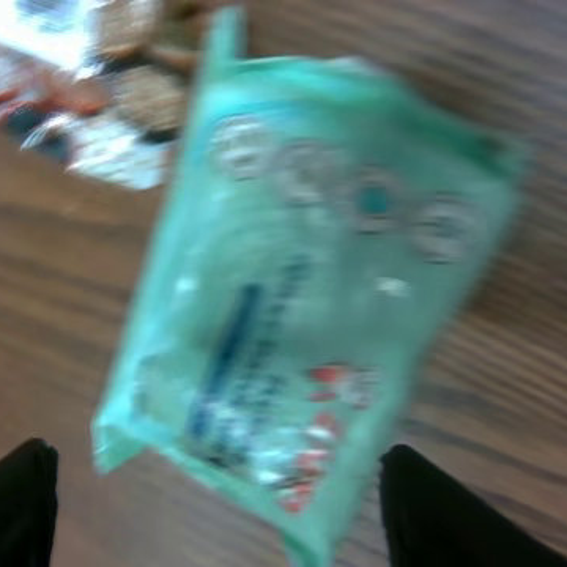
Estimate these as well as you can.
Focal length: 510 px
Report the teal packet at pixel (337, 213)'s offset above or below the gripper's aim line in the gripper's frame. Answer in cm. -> 4.0 cm up
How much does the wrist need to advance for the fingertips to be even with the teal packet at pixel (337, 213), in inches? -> 1.2 in
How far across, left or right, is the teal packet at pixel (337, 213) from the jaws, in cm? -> 2.2 cm right
